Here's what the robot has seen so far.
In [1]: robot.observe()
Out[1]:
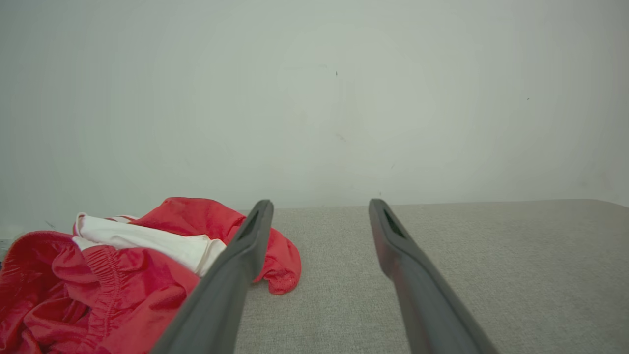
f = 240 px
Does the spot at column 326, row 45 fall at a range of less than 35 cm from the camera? No
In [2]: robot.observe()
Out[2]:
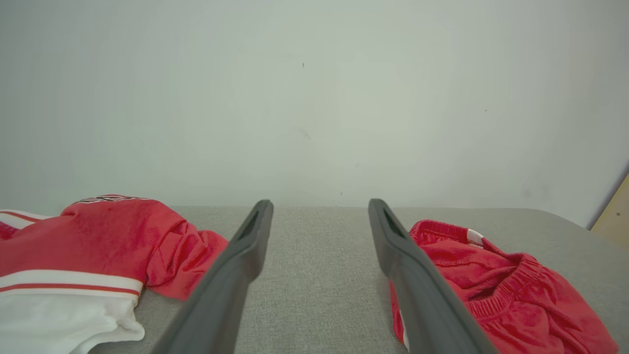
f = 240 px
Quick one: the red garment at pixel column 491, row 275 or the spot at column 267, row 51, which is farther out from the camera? spot at column 267, row 51
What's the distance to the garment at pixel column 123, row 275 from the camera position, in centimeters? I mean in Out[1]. 18.7
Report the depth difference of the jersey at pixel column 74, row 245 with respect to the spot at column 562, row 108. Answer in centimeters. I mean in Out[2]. -56.4
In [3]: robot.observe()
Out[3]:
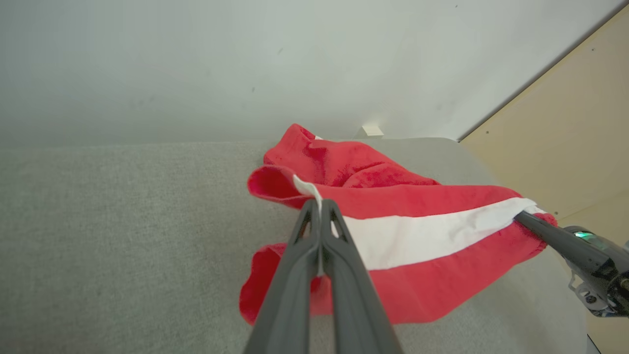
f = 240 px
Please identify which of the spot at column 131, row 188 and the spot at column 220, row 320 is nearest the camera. spot at column 220, row 320
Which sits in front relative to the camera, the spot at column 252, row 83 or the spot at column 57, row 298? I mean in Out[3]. spot at column 57, row 298
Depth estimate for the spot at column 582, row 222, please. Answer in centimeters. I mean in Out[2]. 102.9
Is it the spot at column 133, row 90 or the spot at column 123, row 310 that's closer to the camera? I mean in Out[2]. spot at column 123, row 310
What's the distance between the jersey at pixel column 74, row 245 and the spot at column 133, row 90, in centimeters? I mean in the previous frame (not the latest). 44.2
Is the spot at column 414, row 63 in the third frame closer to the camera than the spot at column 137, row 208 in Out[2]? No
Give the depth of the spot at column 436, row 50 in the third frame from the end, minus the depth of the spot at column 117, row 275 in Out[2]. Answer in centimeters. 38.9
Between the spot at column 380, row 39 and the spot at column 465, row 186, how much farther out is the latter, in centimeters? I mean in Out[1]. 16.5
